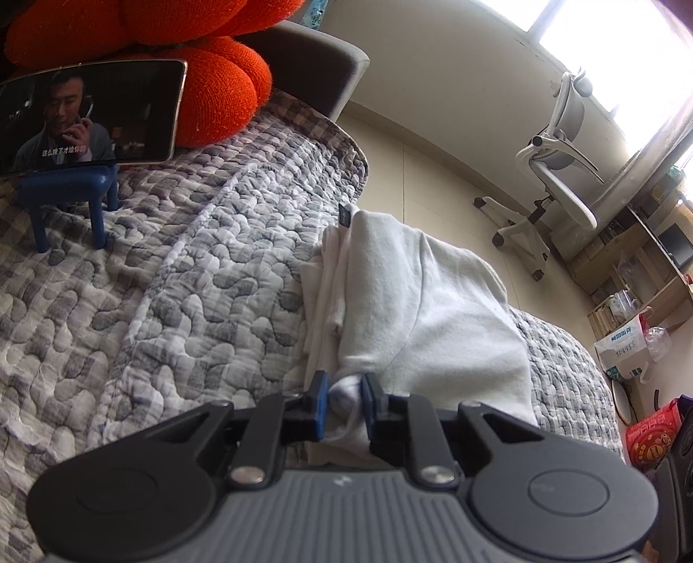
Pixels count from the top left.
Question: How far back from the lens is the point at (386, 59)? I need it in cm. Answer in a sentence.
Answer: From the lens, the point at (386, 59) is about 146.7 centimetres away.

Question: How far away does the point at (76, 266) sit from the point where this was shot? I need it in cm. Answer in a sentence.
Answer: The camera is separated from the point at (76, 266) by 16.8 centimetres.

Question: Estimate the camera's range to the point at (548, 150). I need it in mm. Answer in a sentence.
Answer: In camera coordinates, the point at (548, 150) has a depth of 1177 millimetres.

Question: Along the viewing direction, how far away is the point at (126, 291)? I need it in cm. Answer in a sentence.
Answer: The camera is separated from the point at (126, 291) by 17.8 centimetres.

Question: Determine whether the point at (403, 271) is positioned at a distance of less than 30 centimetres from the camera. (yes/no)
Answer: Yes.

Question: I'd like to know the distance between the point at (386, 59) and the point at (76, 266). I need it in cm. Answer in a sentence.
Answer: The point at (386, 59) and the point at (76, 266) sit about 195.7 centimetres from each other.

